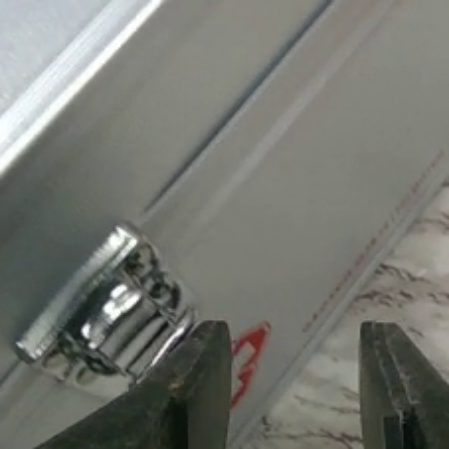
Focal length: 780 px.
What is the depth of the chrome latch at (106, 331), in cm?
14.0
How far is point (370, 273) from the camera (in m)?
0.261
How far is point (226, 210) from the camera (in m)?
0.162
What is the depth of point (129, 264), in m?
0.136
